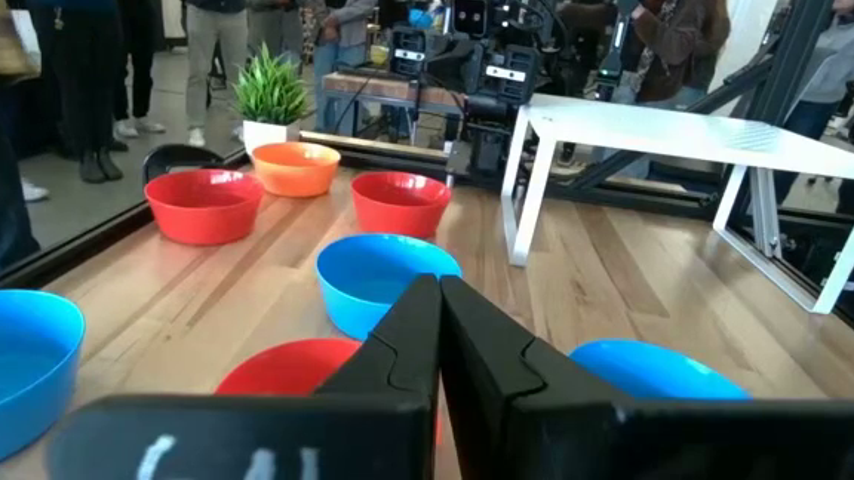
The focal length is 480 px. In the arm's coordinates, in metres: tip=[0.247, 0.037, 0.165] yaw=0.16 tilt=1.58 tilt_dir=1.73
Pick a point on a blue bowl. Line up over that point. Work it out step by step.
Blue bowl: at (369, 265)
Going straight down, the gripper lands: below the image
Error right in the image ≈ -0.027 m
Error up in the image ≈ 0.315 m
Image right, in the arm's axes = (cos(yaw), sin(yaw)) = (cos(0.16), sin(0.16)) = (0.987, 0.159)
Image up, in the arm's axes = (-sin(yaw), cos(yaw)) = (-0.159, 0.987)
Move = error right × image right + error up × image up = -0.027 × (0.987, 0.159) + 0.315 × (-0.159, 0.987) = (-0.077, 0.307) m
Goal = tip + move = (0.247, 0.037) + (-0.077, 0.307) = (0.170, 0.344) m
Distance to move = √((-0.077)² + 0.307²) = 0.317 m
Lined up already (within 0.02 m)? 0.317 ≥ 0.02, so no
